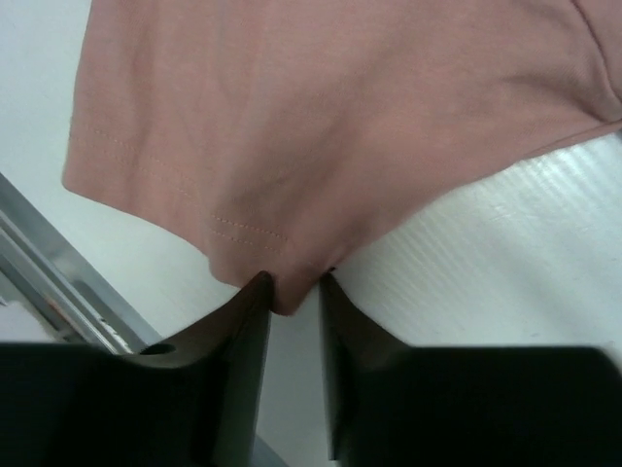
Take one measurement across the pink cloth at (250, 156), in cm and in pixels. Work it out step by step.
True size ≈ 18.0 cm
Edges: (68, 156), (534, 156)
Size in the image = 534 - 68 = 466 px
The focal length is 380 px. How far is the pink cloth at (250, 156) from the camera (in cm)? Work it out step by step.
Distance = focal length × true size / size in the image = 380 × 18.0 / 466 = 14.7 cm
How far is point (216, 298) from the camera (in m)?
0.162
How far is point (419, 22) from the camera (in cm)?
12.2
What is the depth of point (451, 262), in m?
0.137
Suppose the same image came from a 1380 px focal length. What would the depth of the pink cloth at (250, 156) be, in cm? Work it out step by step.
Distance = focal length × true size / size in the image = 1380 × 18.0 / 466 = 53.3 cm
